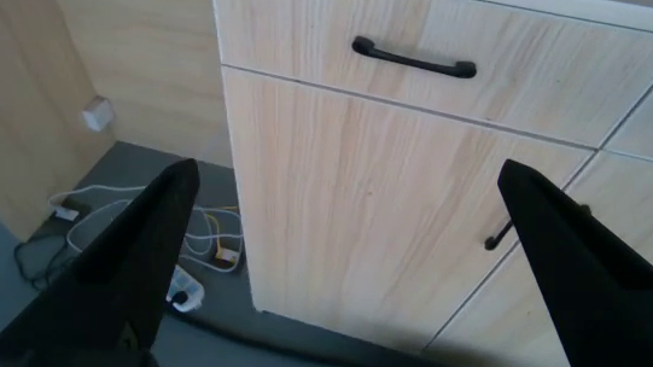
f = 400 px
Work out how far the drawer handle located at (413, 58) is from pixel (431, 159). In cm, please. 15.0 centimetres or so.
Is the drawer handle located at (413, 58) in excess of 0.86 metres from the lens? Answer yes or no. No
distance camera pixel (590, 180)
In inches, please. It's 19.6 inches away.
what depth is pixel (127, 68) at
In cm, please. Pixel (127, 68) sits about 107.5 centimetres away.
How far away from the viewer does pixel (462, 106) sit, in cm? Estimated at 46.2 centimetres.
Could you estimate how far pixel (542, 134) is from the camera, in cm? Its depth is about 46.7 centimetres.
